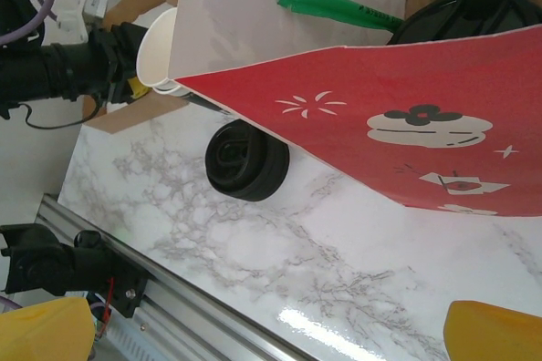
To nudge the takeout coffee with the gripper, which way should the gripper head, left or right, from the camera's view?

left

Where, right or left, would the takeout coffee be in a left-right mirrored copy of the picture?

right

